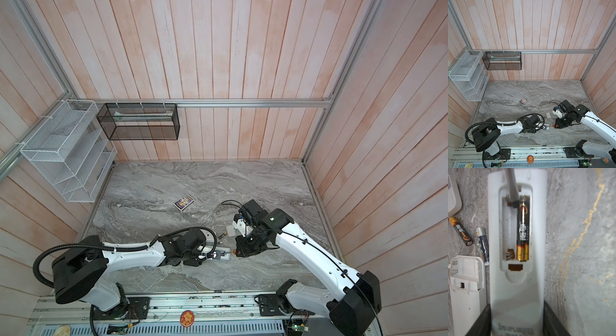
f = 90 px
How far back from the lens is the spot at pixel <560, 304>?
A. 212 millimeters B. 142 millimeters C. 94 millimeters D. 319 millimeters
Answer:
C.
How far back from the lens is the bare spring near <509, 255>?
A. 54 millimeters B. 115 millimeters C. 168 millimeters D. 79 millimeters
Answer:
D.
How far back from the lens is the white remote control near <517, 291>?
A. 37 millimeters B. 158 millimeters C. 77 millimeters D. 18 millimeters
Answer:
C.
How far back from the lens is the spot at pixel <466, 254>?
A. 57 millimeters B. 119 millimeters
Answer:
B.
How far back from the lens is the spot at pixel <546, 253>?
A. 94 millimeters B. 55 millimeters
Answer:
A.
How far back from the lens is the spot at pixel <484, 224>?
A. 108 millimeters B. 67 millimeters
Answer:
A.
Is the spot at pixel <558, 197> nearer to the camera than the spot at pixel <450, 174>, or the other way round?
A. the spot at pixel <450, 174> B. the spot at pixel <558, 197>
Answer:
B.
